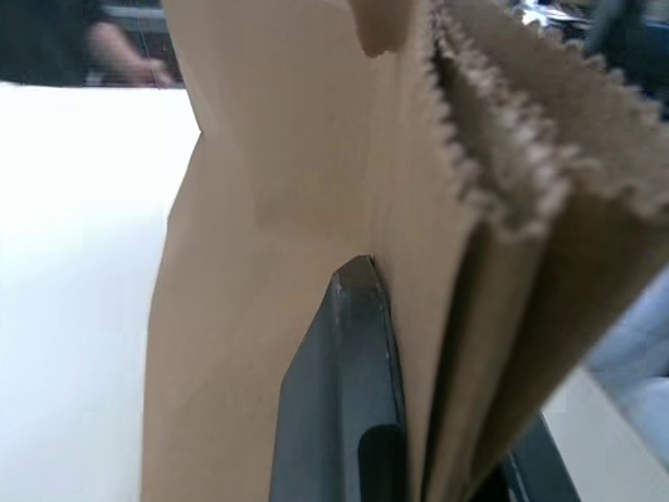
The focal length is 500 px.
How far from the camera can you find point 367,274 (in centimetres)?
7.8

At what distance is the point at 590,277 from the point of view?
0.05 m

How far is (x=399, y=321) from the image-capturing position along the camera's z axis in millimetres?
66

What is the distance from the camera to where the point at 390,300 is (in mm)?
73

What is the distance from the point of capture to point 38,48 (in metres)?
0.84

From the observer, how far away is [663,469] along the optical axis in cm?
22.0

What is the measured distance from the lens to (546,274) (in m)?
0.05

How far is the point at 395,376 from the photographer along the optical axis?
62mm

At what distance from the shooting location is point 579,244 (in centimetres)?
4.7
